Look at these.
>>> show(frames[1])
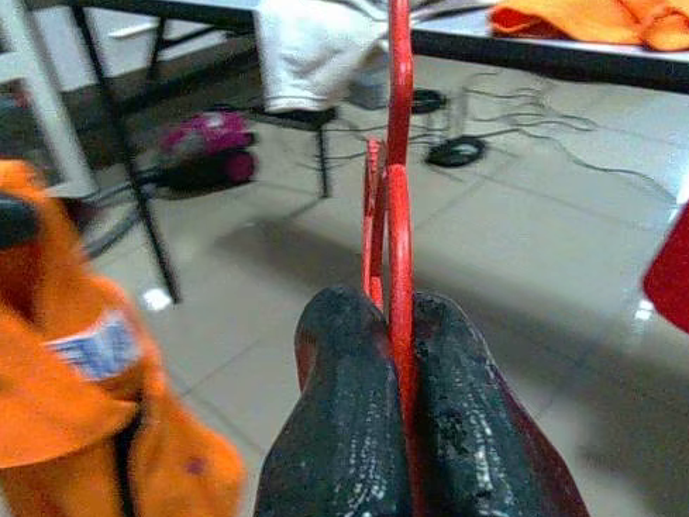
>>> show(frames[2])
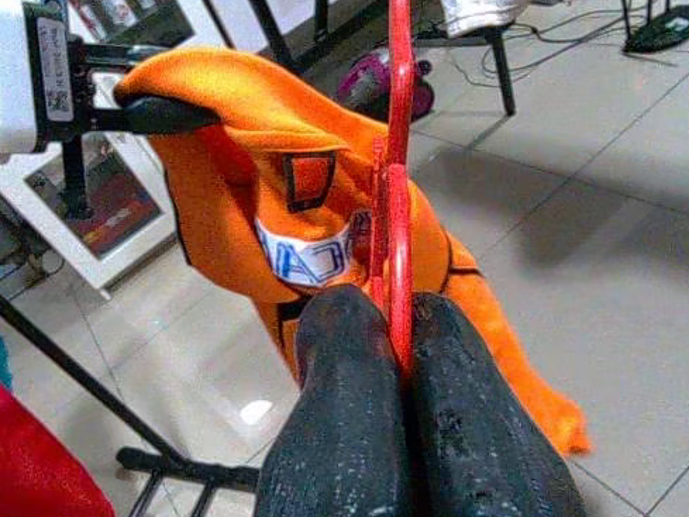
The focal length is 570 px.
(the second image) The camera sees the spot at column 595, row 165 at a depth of 49.0in.
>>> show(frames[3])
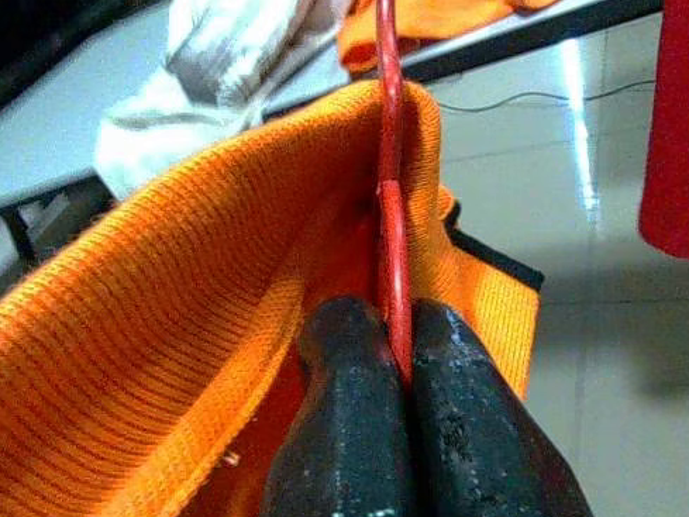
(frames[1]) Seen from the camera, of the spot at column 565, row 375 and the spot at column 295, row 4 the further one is the spot at column 565, row 375.
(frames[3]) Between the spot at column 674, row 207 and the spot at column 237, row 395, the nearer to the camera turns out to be the spot at column 237, row 395.
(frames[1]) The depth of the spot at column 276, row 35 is 22.9in.
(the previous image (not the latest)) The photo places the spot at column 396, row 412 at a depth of 2.6in.
